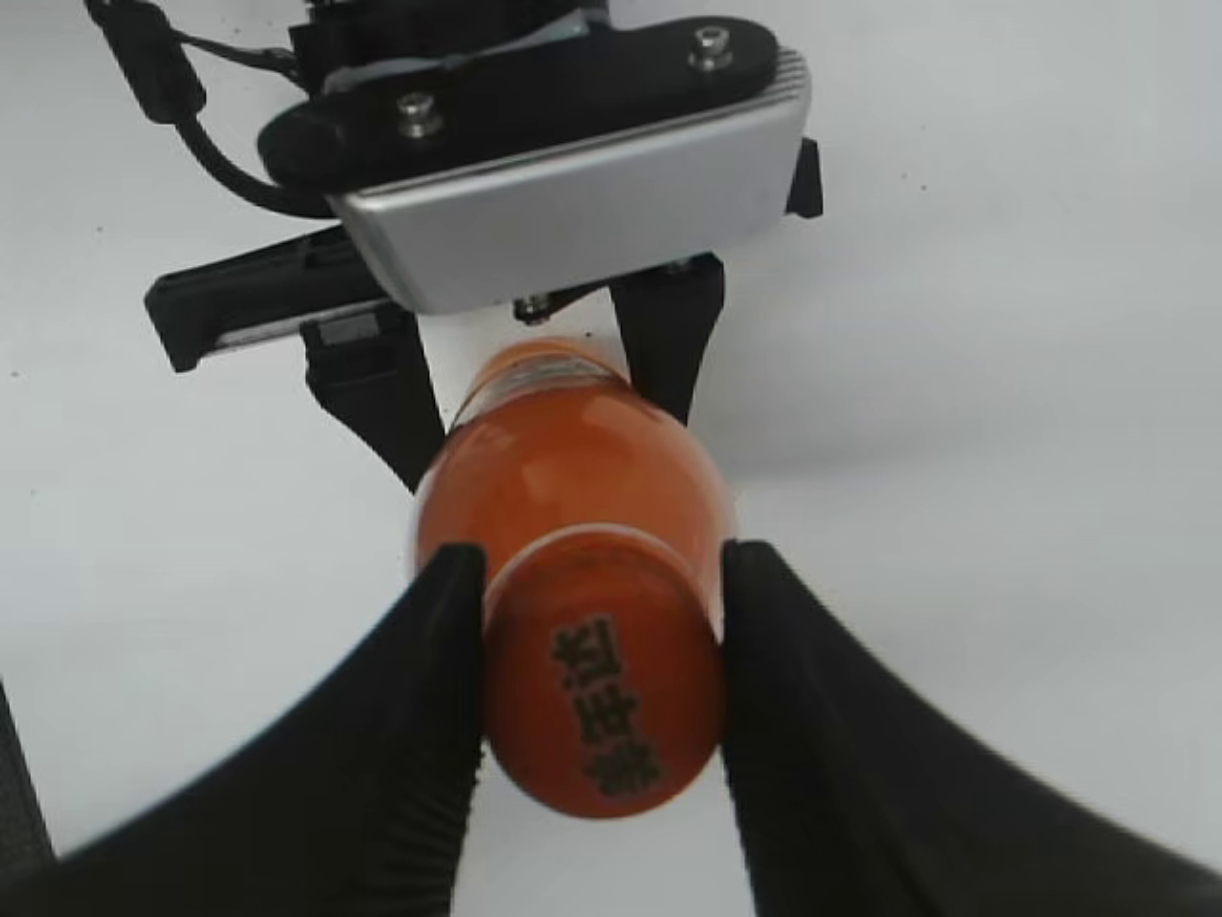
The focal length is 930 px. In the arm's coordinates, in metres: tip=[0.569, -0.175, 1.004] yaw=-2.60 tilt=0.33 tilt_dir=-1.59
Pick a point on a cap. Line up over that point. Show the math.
Cap: pixel (602, 669)
Where the gripper would land: (606, 619)
Gap right in the picture ≈ -0.004 m
Gap up in the picture ≈ -0.001 m
Picture right, in the arm's axes = (cos(yaw), sin(yaw)) = (cos(-2.60), sin(-2.60)) = (-0.857, -0.516)
Picture up, in the arm's axes = (-sin(yaw), cos(yaw)) = (0.516, -0.857)
Move = gap right * picture right + gap up * picture up = -0.004 * (-0.857, -0.516) + (-0.001) * (0.516, -0.857) = (0.003, 0.003) m
Goal = tip + move = (0.569, -0.175) + (0.003, 0.003) = (0.572, -0.172) m
Length of the move = sqrt(0.003^2 + 0.003^2) = 0.004 m
Lined up to begin with (within 0.02 m)? 0.004 < 0.02, so yes
